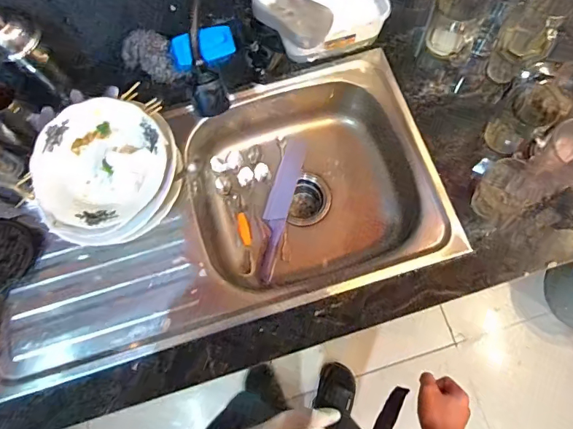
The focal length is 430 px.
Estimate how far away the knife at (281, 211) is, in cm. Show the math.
Opposite edges: (300, 137), (259, 278)
Actual size parallel to the image plane: about 28.2 cm
Size in the image = sqrt((300 - 259)^2 + (278 - 137)^2) = 147 px
Distance from the camera = focal length * actual size / size in the image = 430 * 28.2 / 147 = 82.5 cm
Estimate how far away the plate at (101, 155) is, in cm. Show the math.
Opposite edges: (28, 162), (171, 162)
Actual size parallel to the image plane: about 20.5 cm
Size in the image = 171 - 28 = 143 px
Distance from the camera = focal length * actual size / size in the image = 430 * 20.5 / 143 = 61.6 cm
